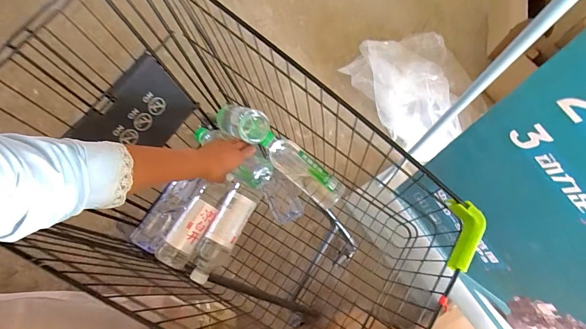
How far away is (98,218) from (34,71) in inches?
12.71

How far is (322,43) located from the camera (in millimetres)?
1392

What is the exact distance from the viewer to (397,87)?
3.780 feet

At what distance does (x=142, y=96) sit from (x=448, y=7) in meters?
1.228

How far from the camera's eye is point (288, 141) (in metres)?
0.662

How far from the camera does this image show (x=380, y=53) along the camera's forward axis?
1.176 meters

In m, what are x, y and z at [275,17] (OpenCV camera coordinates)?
(-0.072, -0.611, 1.382)

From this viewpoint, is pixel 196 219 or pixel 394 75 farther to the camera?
pixel 394 75

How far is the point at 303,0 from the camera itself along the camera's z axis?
136.8cm

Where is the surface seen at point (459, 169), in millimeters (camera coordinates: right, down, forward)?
(344, 10, 669)

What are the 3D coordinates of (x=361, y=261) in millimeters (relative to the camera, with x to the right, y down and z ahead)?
(137, 194, 648)

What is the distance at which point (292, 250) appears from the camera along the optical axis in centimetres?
68.4

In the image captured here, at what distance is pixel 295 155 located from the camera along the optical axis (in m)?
0.649

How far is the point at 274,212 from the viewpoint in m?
0.706

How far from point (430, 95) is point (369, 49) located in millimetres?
272

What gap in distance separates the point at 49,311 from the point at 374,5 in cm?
134.4

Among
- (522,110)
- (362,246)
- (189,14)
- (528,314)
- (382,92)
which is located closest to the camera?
(522,110)

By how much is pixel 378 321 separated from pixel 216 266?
1.090 ft

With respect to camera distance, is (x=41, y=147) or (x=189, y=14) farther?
(x=189, y=14)

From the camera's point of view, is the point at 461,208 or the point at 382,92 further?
the point at 382,92

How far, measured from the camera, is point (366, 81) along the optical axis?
1184mm

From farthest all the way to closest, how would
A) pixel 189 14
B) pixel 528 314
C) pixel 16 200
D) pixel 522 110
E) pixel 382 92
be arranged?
pixel 382 92
pixel 528 314
pixel 189 14
pixel 522 110
pixel 16 200

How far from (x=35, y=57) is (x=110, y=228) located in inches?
14.31
